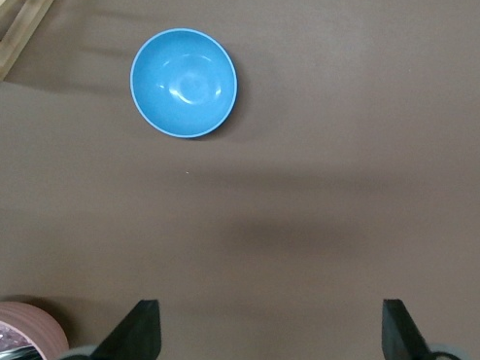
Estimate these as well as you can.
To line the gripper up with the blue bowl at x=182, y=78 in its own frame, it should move 145 millimetres to the left and 149 millimetres up.
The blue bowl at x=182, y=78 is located 414 millimetres from the end effector's fingertips.
